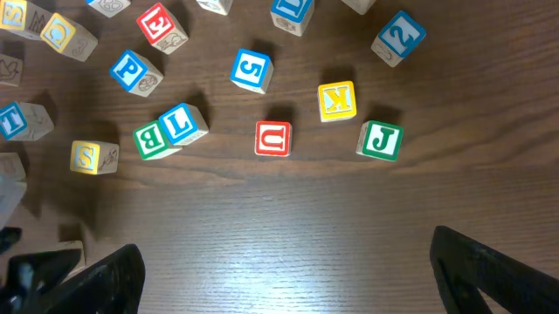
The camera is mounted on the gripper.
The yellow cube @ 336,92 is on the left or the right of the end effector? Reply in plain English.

Relative to the gripper, the yellow cube @ 336,92 is on the right.

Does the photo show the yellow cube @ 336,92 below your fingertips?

No.

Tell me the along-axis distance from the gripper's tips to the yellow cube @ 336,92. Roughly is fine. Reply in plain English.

The fingertips would draw even with the yellow cube @ 336,92 after a forward move of 7 in.

